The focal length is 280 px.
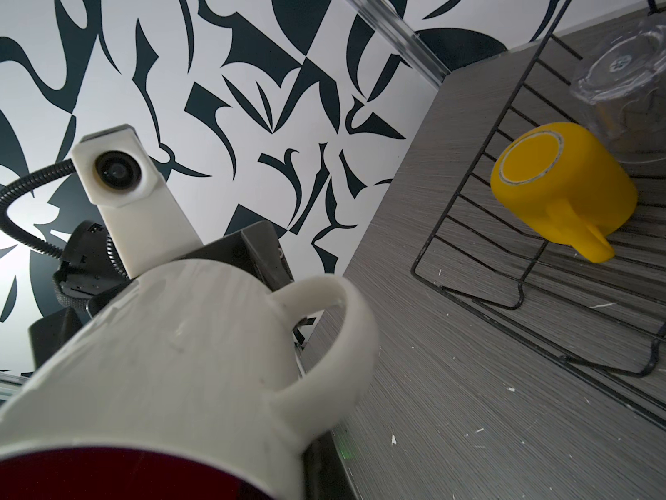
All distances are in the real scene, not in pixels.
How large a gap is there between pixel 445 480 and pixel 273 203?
1.719ft

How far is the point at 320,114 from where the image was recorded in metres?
0.62

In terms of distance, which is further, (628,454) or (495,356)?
(495,356)

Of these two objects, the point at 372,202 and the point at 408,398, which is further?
the point at 372,202

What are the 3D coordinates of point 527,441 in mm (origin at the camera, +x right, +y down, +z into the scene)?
(191, 179, 307)

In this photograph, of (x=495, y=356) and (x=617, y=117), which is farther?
(x=495, y=356)

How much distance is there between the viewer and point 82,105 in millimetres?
448

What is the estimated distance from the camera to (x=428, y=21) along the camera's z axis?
57.5 centimetres

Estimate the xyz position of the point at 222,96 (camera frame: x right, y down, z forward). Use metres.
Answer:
(-0.222, -0.284, 0.534)

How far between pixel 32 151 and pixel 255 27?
46.2cm

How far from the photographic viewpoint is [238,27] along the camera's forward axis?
517 mm

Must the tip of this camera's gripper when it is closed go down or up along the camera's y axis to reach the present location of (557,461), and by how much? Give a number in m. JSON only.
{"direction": "down", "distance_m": 0.130}

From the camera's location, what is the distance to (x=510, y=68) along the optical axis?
51.3cm

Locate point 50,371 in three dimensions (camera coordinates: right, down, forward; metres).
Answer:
(-0.066, 0.027, 0.057)

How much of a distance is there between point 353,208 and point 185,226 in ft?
1.85

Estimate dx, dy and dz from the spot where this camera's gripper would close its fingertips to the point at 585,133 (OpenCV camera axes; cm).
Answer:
(21.9, -14.2, 17.0)

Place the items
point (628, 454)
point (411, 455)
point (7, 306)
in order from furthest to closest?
1. point (7, 306)
2. point (411, 455)
3. point (628, 454)

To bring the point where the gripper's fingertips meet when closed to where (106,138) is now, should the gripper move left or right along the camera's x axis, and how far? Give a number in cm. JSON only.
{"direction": "left", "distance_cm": 10.2}

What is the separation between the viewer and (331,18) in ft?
1.89

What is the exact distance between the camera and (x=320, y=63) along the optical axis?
1.941ft

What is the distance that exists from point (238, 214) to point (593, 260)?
1.807 ft

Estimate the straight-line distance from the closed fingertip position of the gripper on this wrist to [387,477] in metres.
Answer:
0.40

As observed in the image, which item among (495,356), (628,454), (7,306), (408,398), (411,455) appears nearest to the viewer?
(628,454)

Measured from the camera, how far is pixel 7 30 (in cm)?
38.8

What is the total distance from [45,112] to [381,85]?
659 millimetres

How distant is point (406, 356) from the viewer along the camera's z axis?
454 mm

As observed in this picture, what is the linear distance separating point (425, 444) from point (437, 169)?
1.382 ft
